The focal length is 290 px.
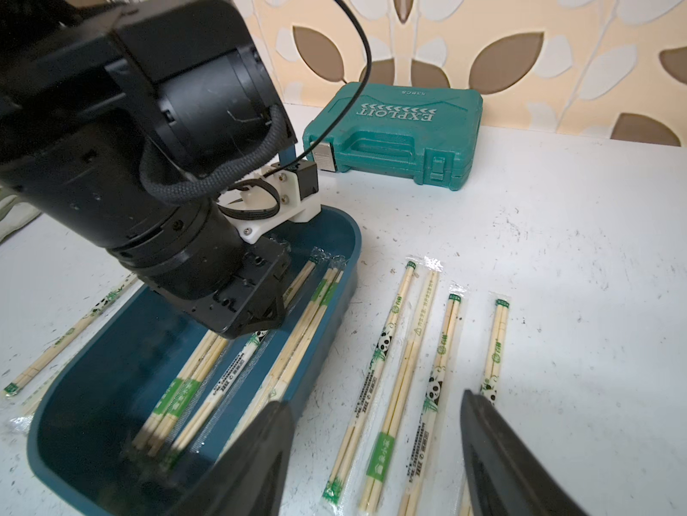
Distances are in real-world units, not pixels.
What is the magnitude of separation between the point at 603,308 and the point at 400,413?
8.50 inches

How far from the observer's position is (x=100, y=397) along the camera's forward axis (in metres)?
0.246

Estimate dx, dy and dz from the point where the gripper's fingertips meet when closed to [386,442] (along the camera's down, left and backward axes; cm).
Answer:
(8.1, -2.4, -12.3)

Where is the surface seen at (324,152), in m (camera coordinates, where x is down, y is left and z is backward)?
(-0.144, 0.025, -0.425)

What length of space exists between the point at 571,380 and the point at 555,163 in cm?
30.7

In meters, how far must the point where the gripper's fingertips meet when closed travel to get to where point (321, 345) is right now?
0.139

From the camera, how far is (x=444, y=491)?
196 millimetres

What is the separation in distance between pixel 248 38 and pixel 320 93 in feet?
1.763

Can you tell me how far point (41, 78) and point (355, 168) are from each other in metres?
0.360

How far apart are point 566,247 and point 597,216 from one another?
0.073 metres

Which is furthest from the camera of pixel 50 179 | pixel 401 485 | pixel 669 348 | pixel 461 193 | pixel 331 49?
pixel 331 49

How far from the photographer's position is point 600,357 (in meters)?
0.228

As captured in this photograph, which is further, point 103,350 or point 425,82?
point 425,82

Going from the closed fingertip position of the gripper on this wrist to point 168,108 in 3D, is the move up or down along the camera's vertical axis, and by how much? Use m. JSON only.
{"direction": "up", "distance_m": 0.109}

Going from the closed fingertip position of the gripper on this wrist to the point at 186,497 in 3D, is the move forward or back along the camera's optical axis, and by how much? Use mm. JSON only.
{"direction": "back", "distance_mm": 30}

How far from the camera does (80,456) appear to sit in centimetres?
21.9

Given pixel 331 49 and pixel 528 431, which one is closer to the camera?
pixel 528 431

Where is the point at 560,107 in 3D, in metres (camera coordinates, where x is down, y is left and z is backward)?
(-0.228, -0.354, -0.433)

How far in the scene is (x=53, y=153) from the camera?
0.124m

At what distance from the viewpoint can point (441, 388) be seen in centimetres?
23.7

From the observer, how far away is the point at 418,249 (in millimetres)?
331

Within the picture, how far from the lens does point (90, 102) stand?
12.4 cm

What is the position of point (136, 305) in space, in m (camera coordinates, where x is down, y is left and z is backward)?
(0.037, 0.173, -0.262)

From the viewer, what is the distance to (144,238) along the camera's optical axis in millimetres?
165

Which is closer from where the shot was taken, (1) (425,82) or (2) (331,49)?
(1) (425,82)

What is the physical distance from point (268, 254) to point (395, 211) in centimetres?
20.8

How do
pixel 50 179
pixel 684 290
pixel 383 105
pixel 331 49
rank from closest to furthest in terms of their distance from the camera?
pixel 50 179, pixel 684 290, pixel 383 105, pixel 331 49
